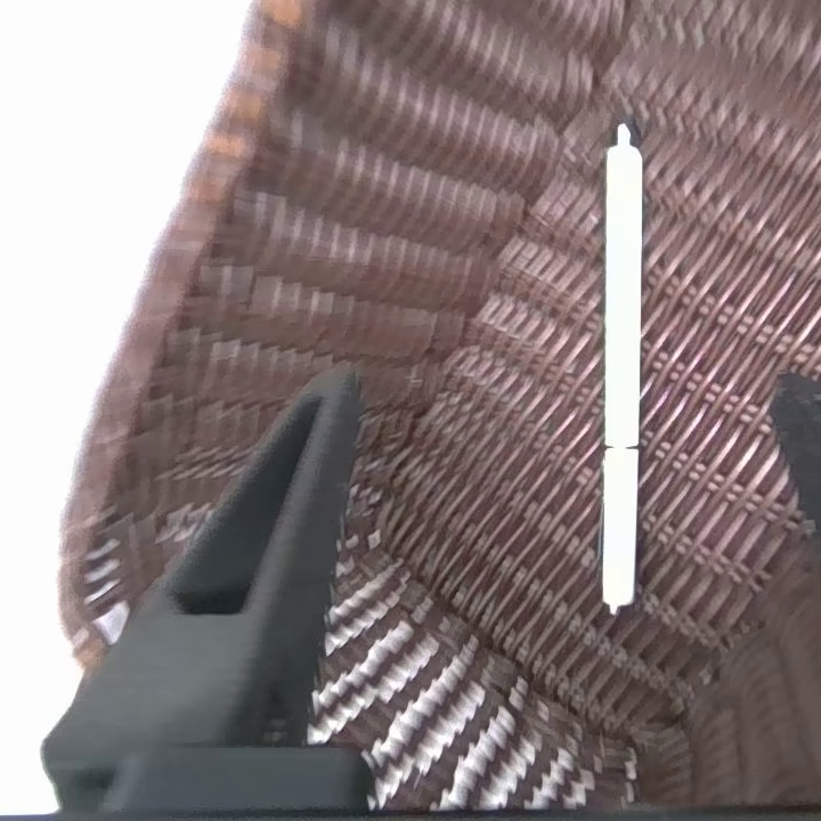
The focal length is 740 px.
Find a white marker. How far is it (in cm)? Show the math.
Location: (622, 157)
Opposite edges: (619, 607), (625, 126)
Apparent size = √((625 - 619)² + (607 - 126)²) = 481 px
Physical size ≈ 14.1 cm
Distance from the camera = focal length × physical size / apparent size = 740 × 14.1 / 481 = 21.7 cm
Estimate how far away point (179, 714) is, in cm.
6.8
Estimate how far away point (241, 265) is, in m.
0.18
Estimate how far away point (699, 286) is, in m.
0.21
